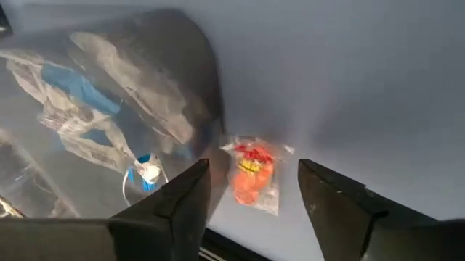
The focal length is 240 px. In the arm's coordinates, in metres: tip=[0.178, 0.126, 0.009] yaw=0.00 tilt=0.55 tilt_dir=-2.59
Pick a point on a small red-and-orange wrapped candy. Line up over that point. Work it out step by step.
Small red-and-orange wrapped candy: pixel (253, 177)
Spot straight below the gripper: (266, 158)
Gap right in the image ≈ -0.005 m
Gap up in the image ≈ -0.012 m
Image right, in the arm's axes = (cos(yaw), sin(yaw)) = (cos(0.00), sin(0.00)) = (1.000, 0.000)
Image up, in the arm's axes = (-sin(yaw), cos(yaw)) = (0.000, 1.000)
Move = gap right × image right + gap up × image up = -0.005 × (1.000, 0.000) + (-0.012) × (0.000, 1.000) = (-0.005, -0.012) m
New position = tip + move = (0.178, 0.126) + (-0.005, -0.012) = (0.173, 0.114) m
Distance to move = √((-0.005)² + (-0.012)²) = 0.013 m
Lined up already (within 0.02 m)? 0.013 < 0.02, so yes
